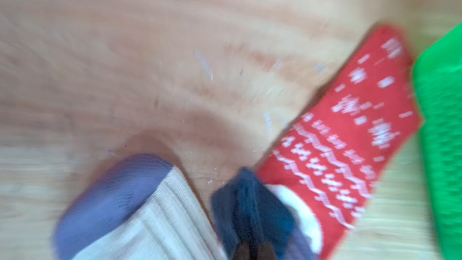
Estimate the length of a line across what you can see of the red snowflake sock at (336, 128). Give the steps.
Real size ≈ 7.9 cm
Opposite edges: (310, 108), (384, 166)
Size in pixels = √((384 - 310)² + (166 - 108)²) = 94 px
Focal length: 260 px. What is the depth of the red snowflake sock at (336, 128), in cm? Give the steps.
Depth = focal length · real size / size in pixels = 260 · 7.9 / 94 = 21.9 cm
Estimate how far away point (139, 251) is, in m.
0.17
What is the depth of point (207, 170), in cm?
19.0
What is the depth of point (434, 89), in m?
0.22
